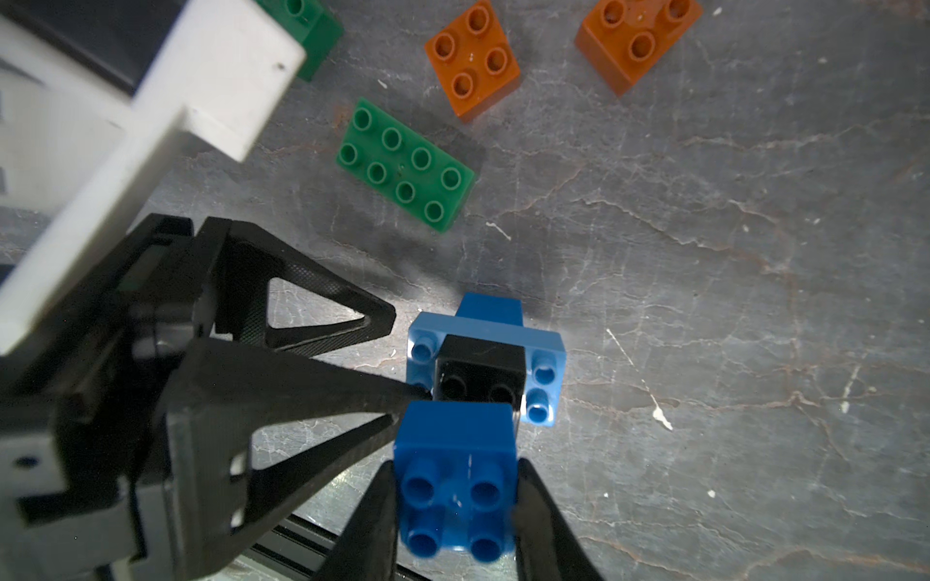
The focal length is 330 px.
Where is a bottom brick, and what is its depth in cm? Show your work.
Pixel: (491, 307)
Opposite edges: (461, 303), (522, 313)
Size in pixels = sqrt((522 - 461)^2 + (313 - 303)^2) = 62 px
Actual size: about 3.1 cm
Distance = focal length * actual size / size in pixels = 330 * 3.1 / 62 = 16.5 cm
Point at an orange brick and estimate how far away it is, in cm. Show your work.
Pixel: (473, 58)
Opposite edges: (437, 76), (508, 43)
Size in pixels = sqrt((508 - 437)^2 + (76 - 43)^2) = 78 px
Actual size: about 3.2 cm
Distance = focal length * actual size / size in pixels = 330 * 3.2 / 78 = 13.5 cm
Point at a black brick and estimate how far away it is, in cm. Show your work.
Pixel: (480, 367)
Opposite edges: (435, 366), (524, 378)
Size in pixels = sqrt((524 - 435)^2 + (378 - 366)^2) = 90 px
Actual size: about 3.1 cm
Distance = focal length * actual size / size in pixels = 330 * 3.1 / 90 = 11.4 cm
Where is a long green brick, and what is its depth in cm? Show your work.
Pixel: (405, 170)
Opposite edges: (347, 129), (461, 206)
Size in pixels = sqrt((461 - 347)^2 + (206 - 129)^2) = 138 px
Actual size: about 6.5 cm
Distance = focal length * actual size / size in pixels = 330 * 6.5 / 138 = 15.5 cm
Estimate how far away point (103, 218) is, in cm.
7.2
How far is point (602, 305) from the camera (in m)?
0.175
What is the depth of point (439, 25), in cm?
15.5
